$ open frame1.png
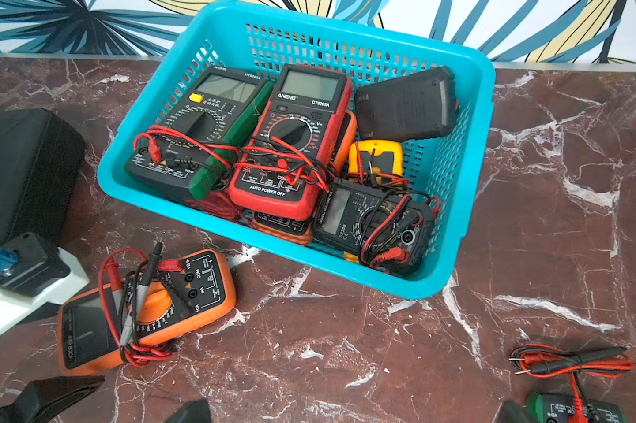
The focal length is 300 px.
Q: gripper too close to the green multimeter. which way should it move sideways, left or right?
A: right
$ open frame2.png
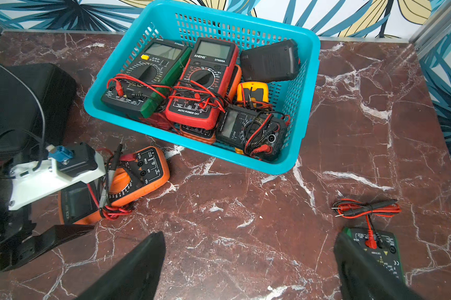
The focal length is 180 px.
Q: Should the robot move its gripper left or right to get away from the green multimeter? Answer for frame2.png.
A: right
